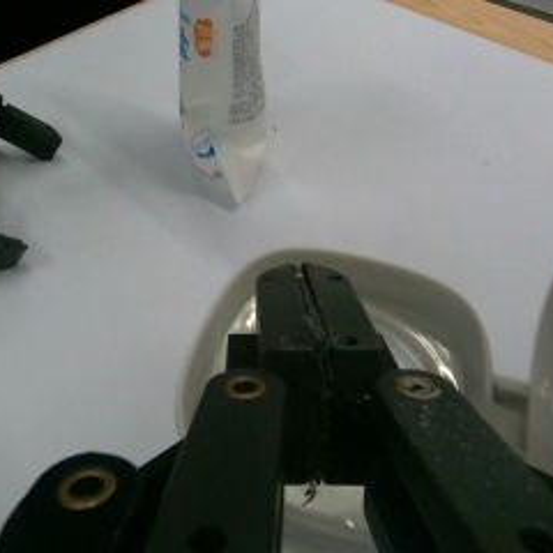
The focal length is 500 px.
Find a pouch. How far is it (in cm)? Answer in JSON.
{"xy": [220, 93], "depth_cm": 24.8}
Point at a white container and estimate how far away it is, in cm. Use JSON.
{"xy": [411, 335], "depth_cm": 24.9}
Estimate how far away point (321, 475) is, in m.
0.080
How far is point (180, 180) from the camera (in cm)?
32.7
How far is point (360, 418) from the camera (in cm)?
7.9
